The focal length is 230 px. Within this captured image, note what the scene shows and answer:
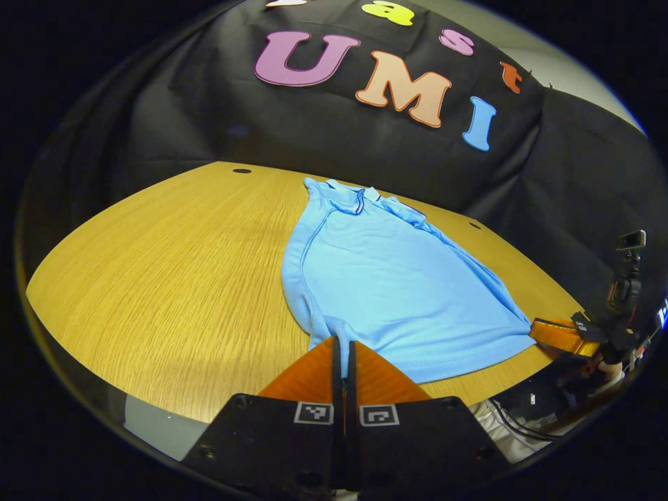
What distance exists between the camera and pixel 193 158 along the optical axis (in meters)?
0.59

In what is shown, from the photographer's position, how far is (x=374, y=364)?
4.30 inches

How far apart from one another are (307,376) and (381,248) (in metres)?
0.25

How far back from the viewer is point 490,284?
0.946 feet

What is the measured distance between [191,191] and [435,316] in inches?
18.38

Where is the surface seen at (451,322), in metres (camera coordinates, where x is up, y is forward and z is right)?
(-0.085, 0.199, 0.123)

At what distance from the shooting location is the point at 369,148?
2.195ft

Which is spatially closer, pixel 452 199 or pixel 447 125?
pixel 447 125

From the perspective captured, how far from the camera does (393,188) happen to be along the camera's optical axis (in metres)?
0.77

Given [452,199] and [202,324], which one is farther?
[452,199]

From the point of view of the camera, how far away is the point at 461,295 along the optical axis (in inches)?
9.98

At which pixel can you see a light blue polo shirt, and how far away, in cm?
[389,278], 25.4 cm

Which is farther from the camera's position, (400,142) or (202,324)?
(400,142)

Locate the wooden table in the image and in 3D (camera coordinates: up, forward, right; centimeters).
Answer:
[166,264], at (-1.4, 17.4, -16.6)

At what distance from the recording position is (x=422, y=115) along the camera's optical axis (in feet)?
1.95

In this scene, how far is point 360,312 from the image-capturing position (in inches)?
7.65

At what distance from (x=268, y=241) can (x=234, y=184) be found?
10.89 inches

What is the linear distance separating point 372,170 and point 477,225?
493mm

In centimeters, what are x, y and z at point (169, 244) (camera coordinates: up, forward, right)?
(0.9, 20.1, -18.6)
